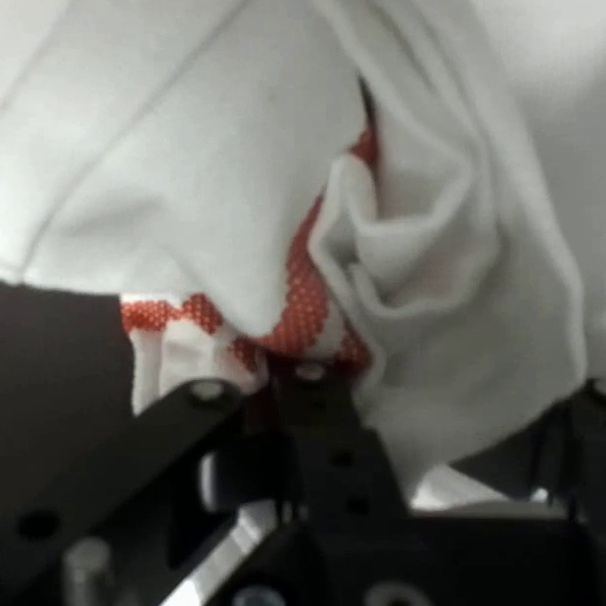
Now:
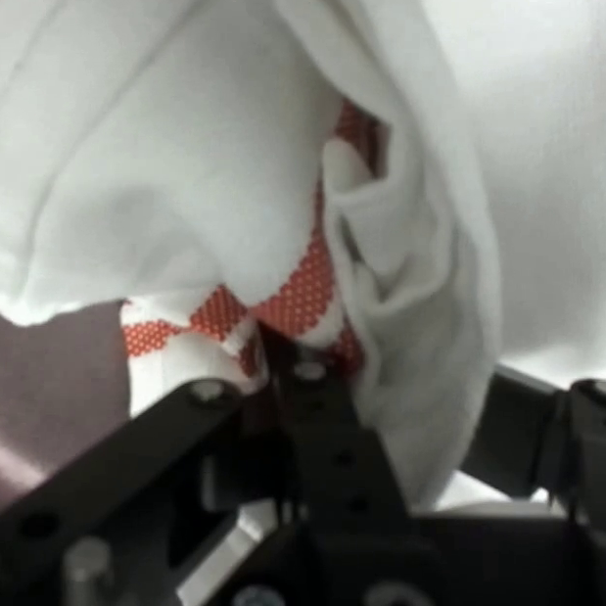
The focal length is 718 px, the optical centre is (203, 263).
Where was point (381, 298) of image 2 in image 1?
moved
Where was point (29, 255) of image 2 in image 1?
moved
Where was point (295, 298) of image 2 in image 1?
moved
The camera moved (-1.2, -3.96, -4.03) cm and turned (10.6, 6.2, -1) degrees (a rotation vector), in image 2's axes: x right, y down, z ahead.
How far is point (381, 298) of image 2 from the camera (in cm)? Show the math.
Match in image 1: it moved, so can't triangulate
Depth ≈ 13.3 cm
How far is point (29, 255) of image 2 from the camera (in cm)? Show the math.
Match in image 1: it moved, so can't triangulate
Depth ≈ 14.0 cm
